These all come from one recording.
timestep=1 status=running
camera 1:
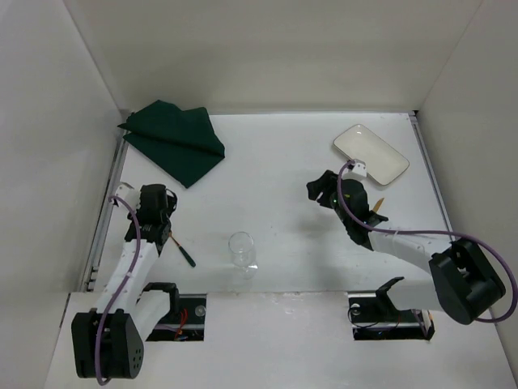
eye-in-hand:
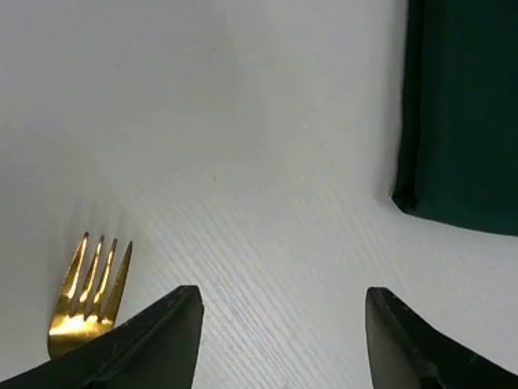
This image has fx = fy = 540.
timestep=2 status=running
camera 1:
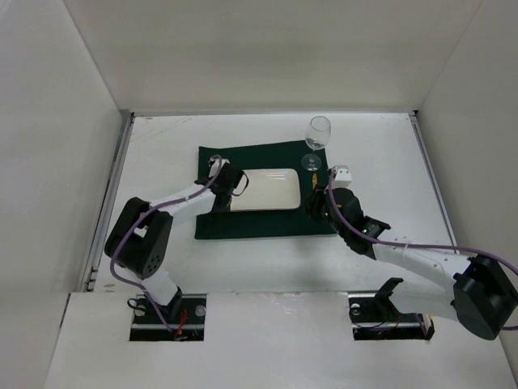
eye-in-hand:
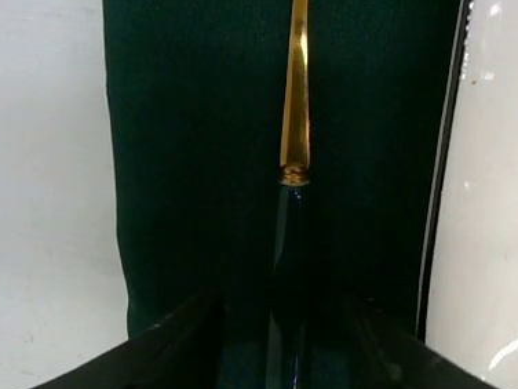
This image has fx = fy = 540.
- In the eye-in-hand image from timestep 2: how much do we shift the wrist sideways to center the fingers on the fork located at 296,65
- 2 mm to the right
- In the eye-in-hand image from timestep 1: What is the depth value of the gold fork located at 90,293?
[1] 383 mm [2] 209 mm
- 2
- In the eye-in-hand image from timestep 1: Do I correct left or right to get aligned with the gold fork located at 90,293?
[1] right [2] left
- 2
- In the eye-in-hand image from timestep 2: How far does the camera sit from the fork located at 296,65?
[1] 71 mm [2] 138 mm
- 2
